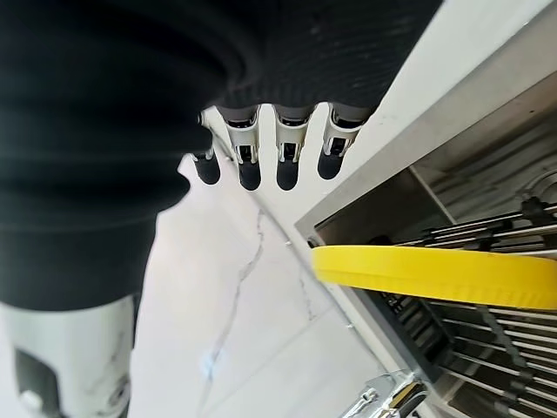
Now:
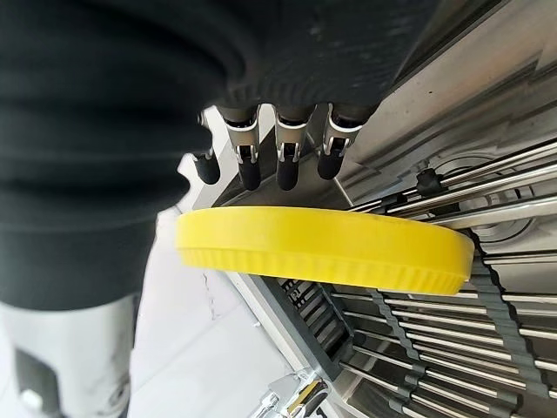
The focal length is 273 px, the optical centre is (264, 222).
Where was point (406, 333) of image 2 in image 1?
[511, 341]
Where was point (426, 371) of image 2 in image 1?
[533, 377]
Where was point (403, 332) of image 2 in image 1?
[508, 340]
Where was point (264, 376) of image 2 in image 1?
[358, 375]
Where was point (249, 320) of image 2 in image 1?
[342, 321]
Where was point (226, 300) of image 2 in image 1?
[321, 303]
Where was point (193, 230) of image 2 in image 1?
[330, 254]
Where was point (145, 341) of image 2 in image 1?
[257, 334]
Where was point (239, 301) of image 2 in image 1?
[332, 305]
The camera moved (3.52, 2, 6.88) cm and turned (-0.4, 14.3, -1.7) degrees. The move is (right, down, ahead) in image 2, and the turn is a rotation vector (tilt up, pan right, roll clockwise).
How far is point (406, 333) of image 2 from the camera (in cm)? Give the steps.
Match in image 1: (511, 341)
Lens distortion: small
With the camera's turn undone = (511, 341) rotated by (0.4, -14.3, 1.7) degrees = (405, 325)
Shift in y = 325 - 333 = -8 px, too small to triangulate
Depth by eye: about 32.5 cm
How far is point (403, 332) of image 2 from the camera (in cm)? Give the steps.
Match in image 1: (508, 340)
Lens distortion: small
With the camera's turn undone = (508, 340) rotated by (0.4, -14.3, 1.7) degrees = (403, 324)
Shift in y = 324 - 332 = -8 px, too small to triangulate
Depth by eye: about 32.6 cm
